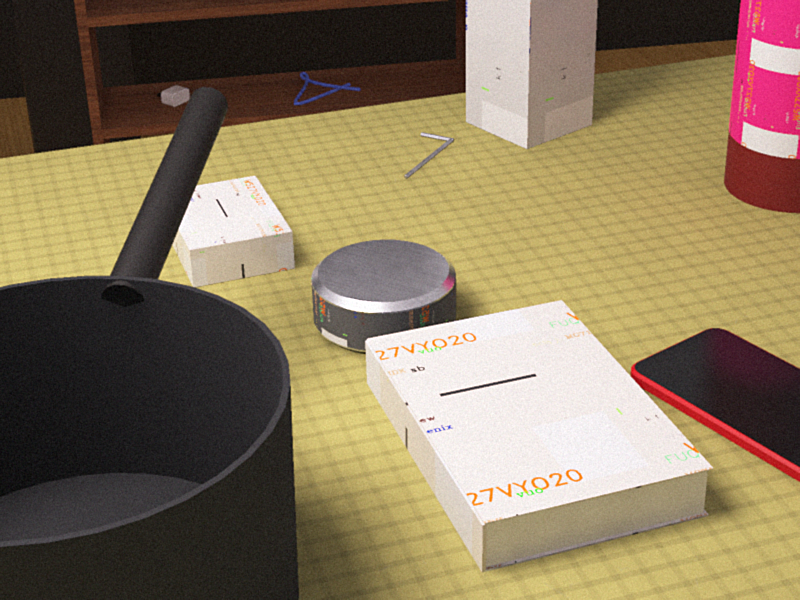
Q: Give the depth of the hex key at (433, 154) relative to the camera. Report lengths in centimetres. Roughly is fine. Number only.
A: 108
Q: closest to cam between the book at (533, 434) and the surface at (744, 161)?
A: book at (533, 434)
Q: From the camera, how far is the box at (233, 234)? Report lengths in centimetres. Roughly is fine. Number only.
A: 92
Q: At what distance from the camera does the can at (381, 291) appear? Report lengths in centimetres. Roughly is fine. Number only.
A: 84
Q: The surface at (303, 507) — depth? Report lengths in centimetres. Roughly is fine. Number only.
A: 72
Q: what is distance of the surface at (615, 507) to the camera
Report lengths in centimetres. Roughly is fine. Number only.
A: 69
